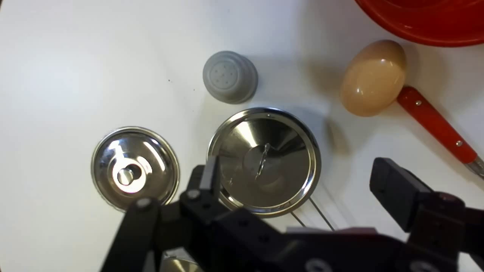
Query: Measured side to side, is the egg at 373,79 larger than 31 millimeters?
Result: yes
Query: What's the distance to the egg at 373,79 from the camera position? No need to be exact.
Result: about 21 centimeters
